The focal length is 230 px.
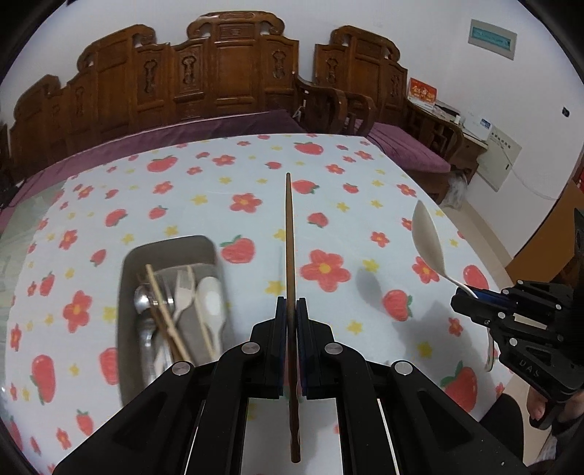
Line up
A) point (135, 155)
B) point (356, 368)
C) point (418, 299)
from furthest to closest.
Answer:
point (135, 155) > point (418, 299) > point (356, 368)

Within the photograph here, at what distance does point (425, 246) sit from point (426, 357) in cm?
18.2

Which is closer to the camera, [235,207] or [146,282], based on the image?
[146,282]

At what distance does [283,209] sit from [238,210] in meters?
0.076

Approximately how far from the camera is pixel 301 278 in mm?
298

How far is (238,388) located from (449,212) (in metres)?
1.826

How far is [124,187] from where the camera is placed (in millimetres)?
389

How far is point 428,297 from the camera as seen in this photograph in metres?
0.296

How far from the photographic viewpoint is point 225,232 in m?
0.335

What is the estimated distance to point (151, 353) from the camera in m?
0.201

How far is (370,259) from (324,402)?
0.716ft

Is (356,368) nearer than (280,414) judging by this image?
Yes

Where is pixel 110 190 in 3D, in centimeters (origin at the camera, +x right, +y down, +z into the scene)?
(-41.9, -13.4, 38.0)

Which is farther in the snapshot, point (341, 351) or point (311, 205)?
point (311, 205)

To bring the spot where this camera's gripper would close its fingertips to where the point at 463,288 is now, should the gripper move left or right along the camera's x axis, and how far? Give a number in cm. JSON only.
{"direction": "right", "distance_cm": 14.8}

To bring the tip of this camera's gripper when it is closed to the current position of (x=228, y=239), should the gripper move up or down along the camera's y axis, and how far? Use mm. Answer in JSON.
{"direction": "up", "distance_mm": 48}

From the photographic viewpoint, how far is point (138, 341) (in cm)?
20.4

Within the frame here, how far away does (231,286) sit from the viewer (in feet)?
0.910

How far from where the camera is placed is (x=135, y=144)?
77.3cm

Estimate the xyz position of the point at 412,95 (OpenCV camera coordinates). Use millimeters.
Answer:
(883, -1111, 1177)

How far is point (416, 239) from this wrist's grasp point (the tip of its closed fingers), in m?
0.114

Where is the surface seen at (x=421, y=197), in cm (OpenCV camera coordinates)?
(32.0, -12.6, 47.9)

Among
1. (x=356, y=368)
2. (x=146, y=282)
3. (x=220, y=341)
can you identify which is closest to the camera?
(x=356, y=368)

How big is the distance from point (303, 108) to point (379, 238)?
0.910m

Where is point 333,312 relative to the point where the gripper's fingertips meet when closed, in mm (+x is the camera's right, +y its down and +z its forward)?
(52, 45, 139)

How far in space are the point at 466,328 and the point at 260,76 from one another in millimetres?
1330

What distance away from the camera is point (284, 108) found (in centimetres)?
108.3
